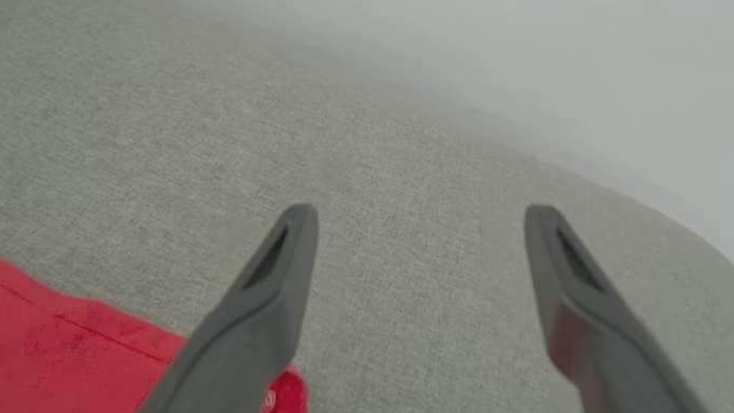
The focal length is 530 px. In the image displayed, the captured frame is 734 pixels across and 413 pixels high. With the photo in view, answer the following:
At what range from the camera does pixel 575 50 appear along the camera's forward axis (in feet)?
1.56

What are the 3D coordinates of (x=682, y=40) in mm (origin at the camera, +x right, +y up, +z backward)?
(281, 148, -438)

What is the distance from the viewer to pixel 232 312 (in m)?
0.08

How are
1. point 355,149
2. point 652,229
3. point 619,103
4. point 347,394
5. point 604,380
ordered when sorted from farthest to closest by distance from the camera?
point 619,103 > point 652,229 > point 355,149 > point 347,394 > point 604,380

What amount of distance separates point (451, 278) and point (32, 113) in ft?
0.81

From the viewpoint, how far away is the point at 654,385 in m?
0.07

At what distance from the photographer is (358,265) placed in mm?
285

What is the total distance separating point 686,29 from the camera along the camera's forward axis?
43.0 centimetres

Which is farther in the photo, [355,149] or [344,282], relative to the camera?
[355,149]

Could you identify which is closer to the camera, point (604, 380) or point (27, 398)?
point (604, 380)

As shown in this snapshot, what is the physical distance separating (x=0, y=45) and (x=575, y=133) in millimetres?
492

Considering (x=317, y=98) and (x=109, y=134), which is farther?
(x=317, y=98)

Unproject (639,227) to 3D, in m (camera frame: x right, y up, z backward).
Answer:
(0.212, -0.016, -0.391)

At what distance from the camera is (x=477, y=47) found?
1.660 ft

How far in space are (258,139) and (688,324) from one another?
0.31 m

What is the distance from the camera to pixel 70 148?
28.4 centimetres

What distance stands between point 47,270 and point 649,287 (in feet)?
1.15

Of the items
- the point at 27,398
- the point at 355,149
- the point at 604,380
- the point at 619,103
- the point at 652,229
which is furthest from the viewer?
the point at 619,103

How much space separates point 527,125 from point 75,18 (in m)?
0.42

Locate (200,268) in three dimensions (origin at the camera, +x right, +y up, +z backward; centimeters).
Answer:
(-7.9, -3.0, -25.9)

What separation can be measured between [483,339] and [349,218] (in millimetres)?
100

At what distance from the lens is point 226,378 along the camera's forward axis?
0.07 meters

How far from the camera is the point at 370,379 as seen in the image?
249 mm
